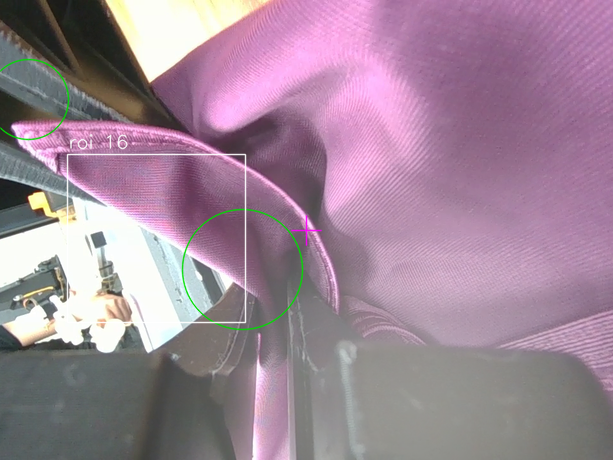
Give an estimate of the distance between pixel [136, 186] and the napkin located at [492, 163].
8.0 centimetres.
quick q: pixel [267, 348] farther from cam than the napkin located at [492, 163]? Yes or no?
Yes.
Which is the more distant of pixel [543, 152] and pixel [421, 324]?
Pixel [421, 324].
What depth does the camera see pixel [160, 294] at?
38.3 centimetres.
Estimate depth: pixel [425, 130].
8.3 centimetres.
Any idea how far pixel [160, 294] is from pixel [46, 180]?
30.0 centimetres.
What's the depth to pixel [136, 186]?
10.0 centimetres.
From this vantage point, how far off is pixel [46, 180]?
10.1 centimetres.
